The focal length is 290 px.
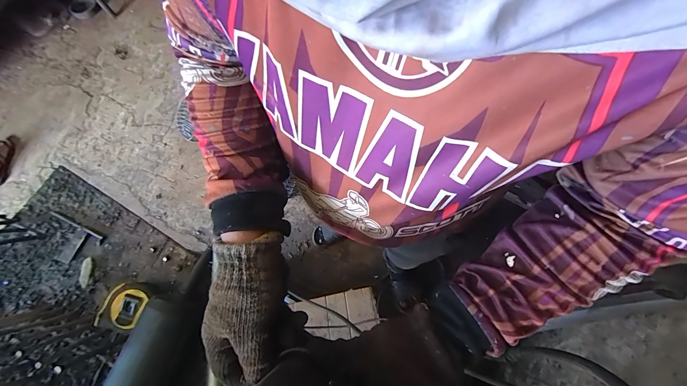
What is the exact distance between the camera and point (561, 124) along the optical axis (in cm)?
16.0

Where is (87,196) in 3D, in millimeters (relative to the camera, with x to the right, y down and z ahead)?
(-343, 5, 393)

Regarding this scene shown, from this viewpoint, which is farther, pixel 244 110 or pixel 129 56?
pixel 129 56

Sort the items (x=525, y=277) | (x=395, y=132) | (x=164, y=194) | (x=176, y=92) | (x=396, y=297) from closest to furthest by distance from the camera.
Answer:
(x=395, y=132), (x=525, y=277), (x=396, y=297), (x=164, y=194), (x=176, y=92)

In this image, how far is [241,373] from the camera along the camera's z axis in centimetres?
27.6

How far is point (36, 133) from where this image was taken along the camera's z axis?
1.461 metres

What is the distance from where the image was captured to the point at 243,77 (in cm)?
30.1

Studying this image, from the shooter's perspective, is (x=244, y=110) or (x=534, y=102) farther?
(x=244, y=110)

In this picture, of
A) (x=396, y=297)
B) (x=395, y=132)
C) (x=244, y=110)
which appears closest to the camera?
(x=395, y=132)

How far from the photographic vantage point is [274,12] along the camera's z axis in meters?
0.188

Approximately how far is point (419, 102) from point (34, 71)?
91.91 inches

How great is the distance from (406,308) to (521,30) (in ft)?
3.757

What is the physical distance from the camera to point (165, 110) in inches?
59.56

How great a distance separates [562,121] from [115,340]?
47.3 cm

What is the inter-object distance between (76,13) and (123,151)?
39.76 inches

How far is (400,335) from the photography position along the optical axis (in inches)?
10.78

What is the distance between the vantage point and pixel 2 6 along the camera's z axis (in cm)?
150.9

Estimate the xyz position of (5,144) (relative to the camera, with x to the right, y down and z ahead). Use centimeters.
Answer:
(-166.1, -24.1, 144.1)

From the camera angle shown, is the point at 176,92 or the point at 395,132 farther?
the point at 176,92

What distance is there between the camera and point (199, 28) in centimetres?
25.1

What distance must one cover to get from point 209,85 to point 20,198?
5.893 feet

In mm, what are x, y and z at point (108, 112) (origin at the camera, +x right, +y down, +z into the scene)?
(-1225, -417, 1528)

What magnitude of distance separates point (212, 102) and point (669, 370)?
817mm
